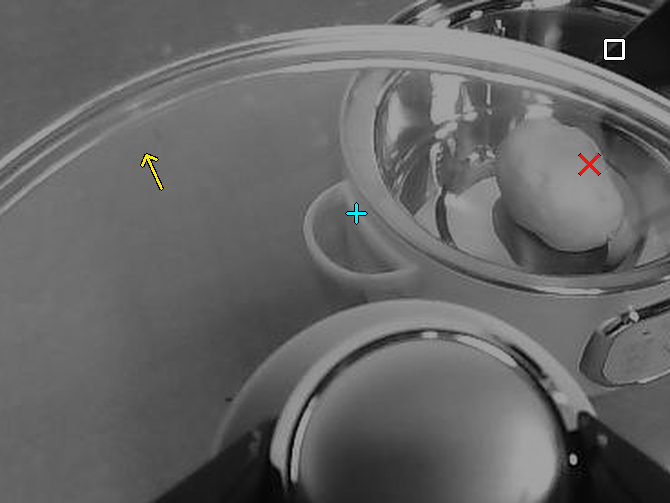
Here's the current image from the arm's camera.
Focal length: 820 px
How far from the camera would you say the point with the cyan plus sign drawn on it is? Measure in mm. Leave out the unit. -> 434
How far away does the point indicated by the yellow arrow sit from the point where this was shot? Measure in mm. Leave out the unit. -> 639
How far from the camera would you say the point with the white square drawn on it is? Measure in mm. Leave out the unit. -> 372
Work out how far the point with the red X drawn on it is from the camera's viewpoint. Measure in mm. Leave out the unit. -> 451
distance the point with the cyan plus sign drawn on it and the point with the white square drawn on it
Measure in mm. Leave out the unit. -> 151
